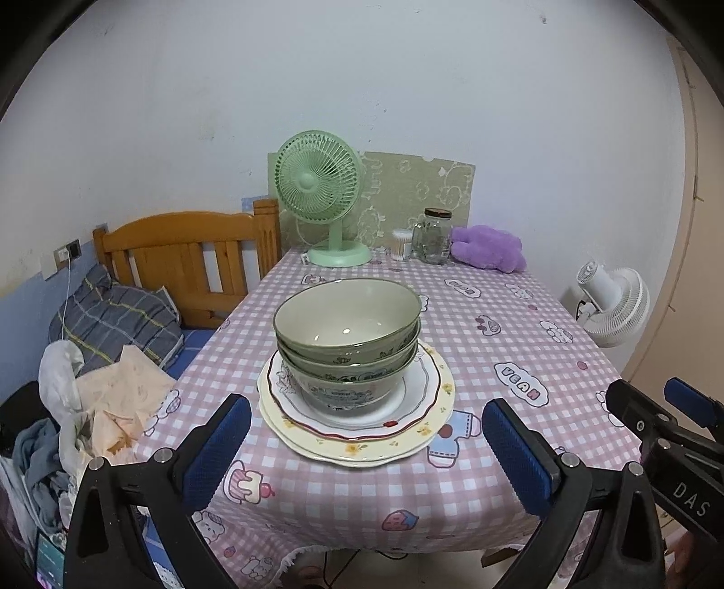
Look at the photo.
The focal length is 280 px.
pixel (218, 196) to pixel (160, 347) straight line (cm): 51.6
line length pixel (169, 414) to pixel (450, 90) (cm): 91.9
depth at pixel (160, 347) (cm): 72.0
depth to pixel (218, 196) (cm): 73.5
pixel (545, 315) distance to camera (cm): 51.1
point-to-point distance pixel (322, 109)–pixel (402, 163) (cm): 27.4
